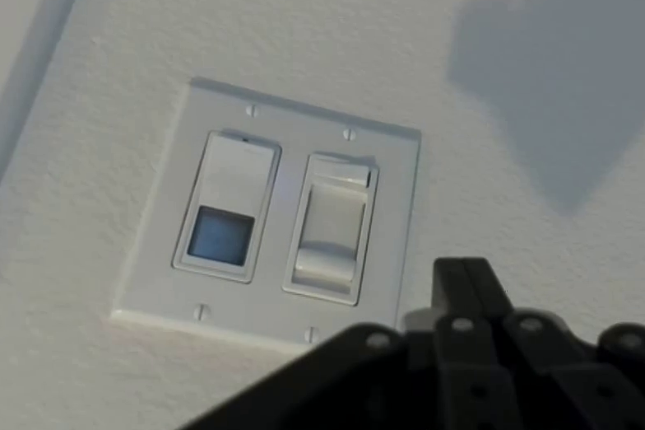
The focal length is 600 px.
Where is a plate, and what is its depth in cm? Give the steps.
Location: (284, 207)
Edge pixels: (149, 197), (406, 252)
Size in pixels = √((406 − 149)² + (252 − 197)²) = 263 px
True size ≈ 11.5 cm
Distance from the camera = focal length × true size / size in pixels = 600 × 11.5 / 263 = 26.2 cm
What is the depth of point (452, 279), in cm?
15.2
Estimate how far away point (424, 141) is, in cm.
30.1
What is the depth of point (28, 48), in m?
0.271
